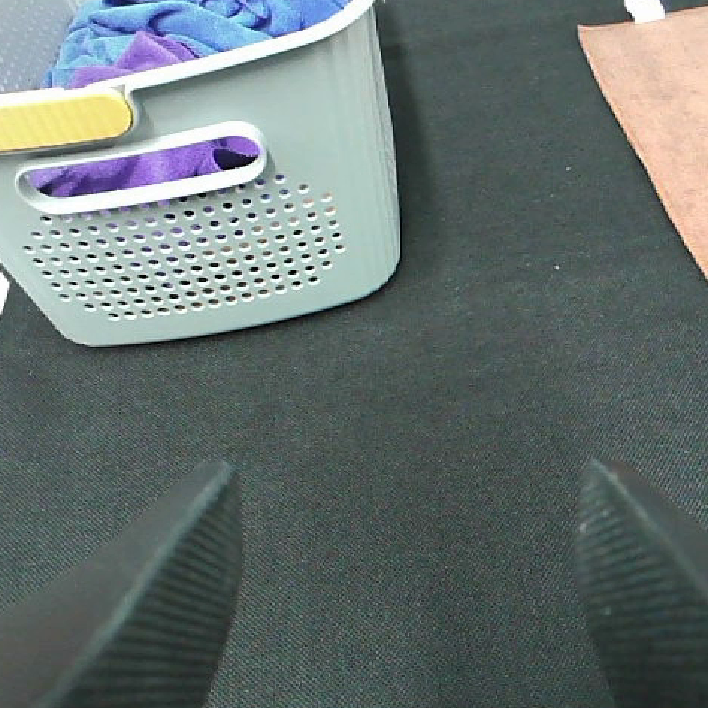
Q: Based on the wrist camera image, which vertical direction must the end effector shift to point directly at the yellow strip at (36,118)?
Up, in the image.
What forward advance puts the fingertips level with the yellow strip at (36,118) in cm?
Something like 23.9 cm.
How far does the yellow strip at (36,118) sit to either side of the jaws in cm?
Approximately 16.0 cm to the left.
